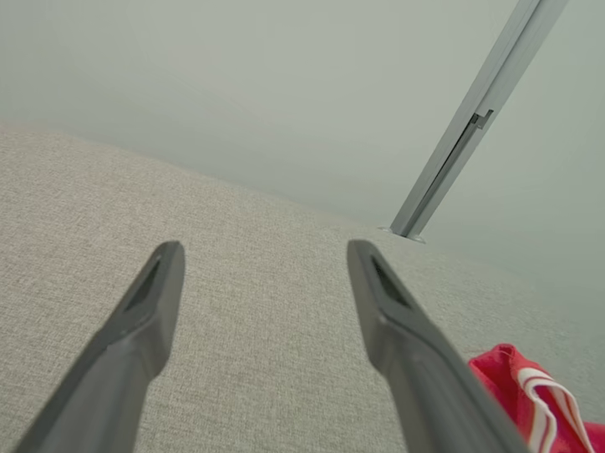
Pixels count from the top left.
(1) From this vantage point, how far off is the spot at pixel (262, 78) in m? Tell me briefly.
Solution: 0.625 meters from the camera.
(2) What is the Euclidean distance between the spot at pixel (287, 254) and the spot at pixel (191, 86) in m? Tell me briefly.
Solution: About 0.400 meters apart.
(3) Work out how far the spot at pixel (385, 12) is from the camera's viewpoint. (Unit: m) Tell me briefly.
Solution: 0.585 meters from the camera.
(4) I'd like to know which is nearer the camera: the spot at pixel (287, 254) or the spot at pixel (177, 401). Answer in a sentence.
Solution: The spot at pixel (177, 401) is closer to the camera.
